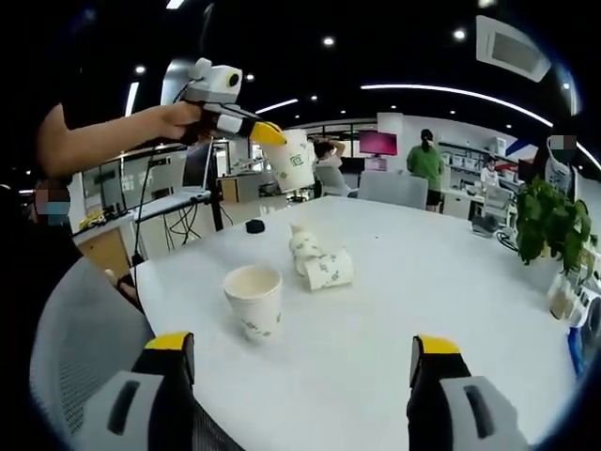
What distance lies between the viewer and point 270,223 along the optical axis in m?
0.768

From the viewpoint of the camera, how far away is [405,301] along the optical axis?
31.2 cm

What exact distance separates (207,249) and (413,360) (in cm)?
58.7

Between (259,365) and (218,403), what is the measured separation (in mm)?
76

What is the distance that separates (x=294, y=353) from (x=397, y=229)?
596 millimetres

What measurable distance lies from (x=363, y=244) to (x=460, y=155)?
500.4cm

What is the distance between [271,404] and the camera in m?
0.160

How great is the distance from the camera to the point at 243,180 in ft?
15.426

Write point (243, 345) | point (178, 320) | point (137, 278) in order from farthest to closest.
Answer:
point (137, 278), point (178, 320), point (243, 345)

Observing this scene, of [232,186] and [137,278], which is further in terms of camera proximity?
[232,186]

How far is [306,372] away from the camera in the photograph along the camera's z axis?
0.663 ft

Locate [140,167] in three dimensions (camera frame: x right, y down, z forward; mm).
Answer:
(-4645, -2169, 3996)

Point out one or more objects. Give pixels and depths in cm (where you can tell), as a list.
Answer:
- upright cup (254,299): 20.2 cm
- white table (451,283): 33.9 cm
- leafy potted plant (549,225)
- held paper cup (295,163): 26.6 cm

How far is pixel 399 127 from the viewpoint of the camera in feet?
12.887

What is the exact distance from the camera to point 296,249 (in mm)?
409

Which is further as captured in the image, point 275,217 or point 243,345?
point 275,217

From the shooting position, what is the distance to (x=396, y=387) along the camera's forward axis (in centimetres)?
16.5

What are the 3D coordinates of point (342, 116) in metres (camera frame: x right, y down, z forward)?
(1.149, -3.512, 4.635)
